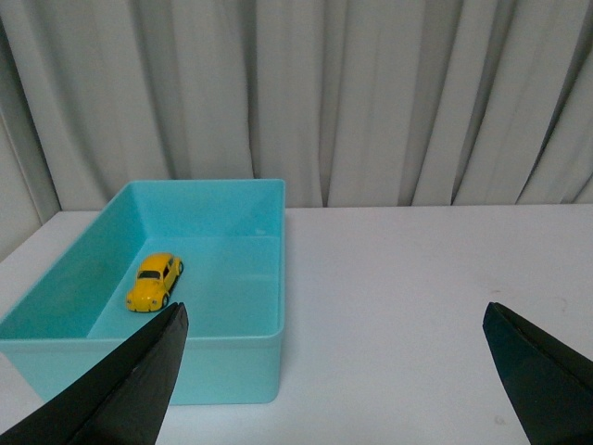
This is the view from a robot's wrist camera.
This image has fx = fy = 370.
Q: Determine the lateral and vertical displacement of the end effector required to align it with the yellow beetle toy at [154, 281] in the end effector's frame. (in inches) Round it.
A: left: 7 inches, down: 8 inches
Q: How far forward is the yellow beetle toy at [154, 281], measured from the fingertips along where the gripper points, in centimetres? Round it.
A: 27 centimetres
